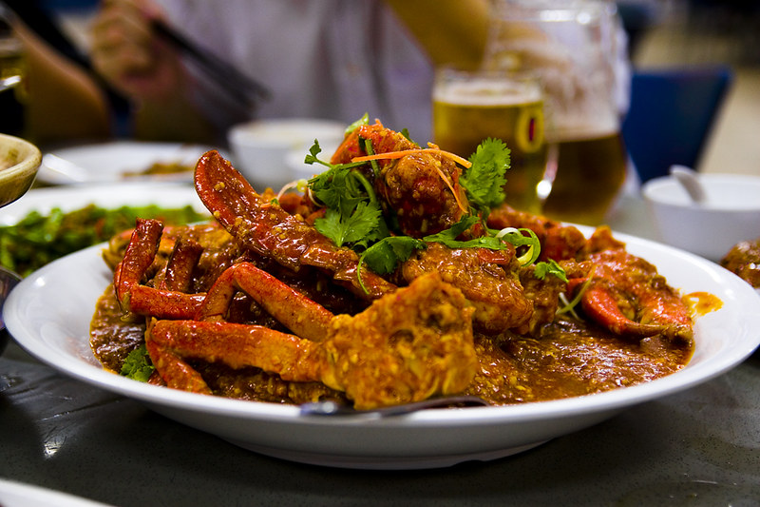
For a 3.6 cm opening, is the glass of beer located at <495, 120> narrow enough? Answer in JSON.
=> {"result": false}
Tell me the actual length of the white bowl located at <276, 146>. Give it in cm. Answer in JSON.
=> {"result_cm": 10.2}
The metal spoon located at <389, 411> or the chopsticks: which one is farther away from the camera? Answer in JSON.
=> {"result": "chopsticks"}
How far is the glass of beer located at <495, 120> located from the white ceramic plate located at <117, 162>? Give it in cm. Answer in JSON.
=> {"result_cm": 40.1}
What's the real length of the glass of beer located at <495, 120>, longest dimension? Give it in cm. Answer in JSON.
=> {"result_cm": 11.8}
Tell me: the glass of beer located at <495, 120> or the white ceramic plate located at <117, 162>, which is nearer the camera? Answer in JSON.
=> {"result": "glass of beer"}
